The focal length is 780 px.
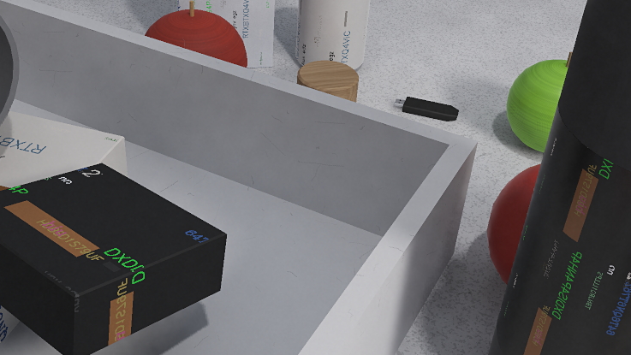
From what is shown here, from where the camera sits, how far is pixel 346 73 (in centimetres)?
54.5

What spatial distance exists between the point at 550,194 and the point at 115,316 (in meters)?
0.170

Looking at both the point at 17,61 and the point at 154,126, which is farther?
the point at 154,126

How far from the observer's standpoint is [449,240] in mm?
410

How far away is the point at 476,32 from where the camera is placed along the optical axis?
0.674m

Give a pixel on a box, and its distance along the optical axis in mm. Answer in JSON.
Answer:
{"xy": [86, 256], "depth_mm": 309}

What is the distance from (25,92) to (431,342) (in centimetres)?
31.8

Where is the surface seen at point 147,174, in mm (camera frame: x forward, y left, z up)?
(472, 101, 2)

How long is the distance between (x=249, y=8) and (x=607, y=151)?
1.204 feet

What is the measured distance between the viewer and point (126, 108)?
0.484 metres

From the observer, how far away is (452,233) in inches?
16.14

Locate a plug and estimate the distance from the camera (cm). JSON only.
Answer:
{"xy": [427, 109], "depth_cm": 55.0}

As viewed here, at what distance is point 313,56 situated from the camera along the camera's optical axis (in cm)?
58.2

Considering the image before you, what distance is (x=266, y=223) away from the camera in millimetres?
441

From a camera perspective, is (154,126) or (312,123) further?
(154,126)

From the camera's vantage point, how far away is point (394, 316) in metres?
0.343

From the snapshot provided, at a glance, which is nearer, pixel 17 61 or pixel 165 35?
pixel 17 61

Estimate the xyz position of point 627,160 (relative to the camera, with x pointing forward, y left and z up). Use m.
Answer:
(0.241, -0.096, 0.005)

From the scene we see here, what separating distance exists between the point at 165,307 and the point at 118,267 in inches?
1.30
